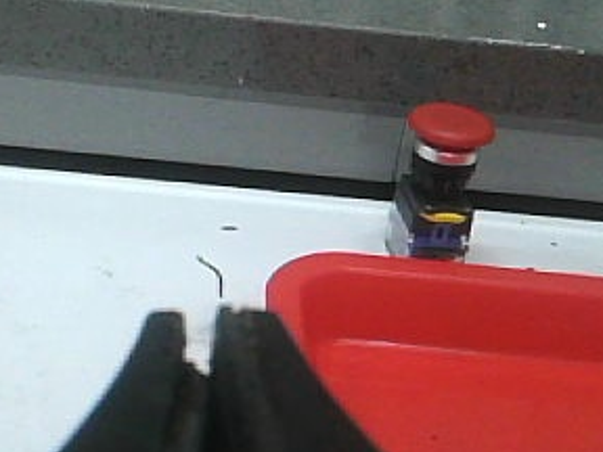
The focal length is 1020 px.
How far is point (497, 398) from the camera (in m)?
0.41
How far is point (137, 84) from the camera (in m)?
0.53
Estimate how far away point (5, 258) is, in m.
0.47
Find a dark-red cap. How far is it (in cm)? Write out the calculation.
Location: (447, 124)
Edges: (408, 123), (494, 130)
Apparent span = √((494 − 408)² + (130 − 123)²) = 86 px
Physical span ≈ 3.8 cm
Depth = focal length × physical span ÷ apparent span = 1020 × 3.8 ÷ 86 = 45.1 cm
